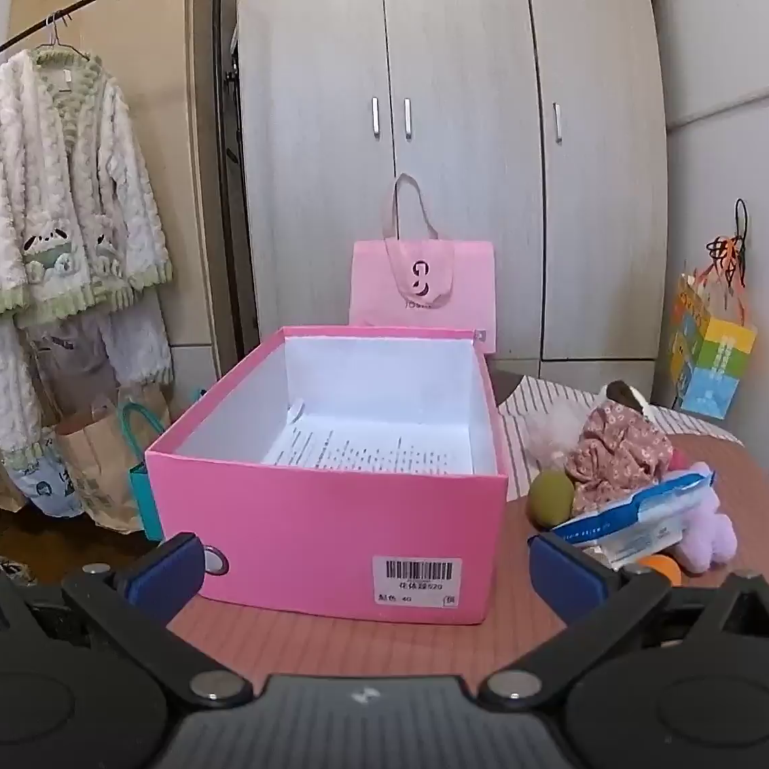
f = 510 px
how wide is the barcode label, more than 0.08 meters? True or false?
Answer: False
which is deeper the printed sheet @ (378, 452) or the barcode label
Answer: printed sheet
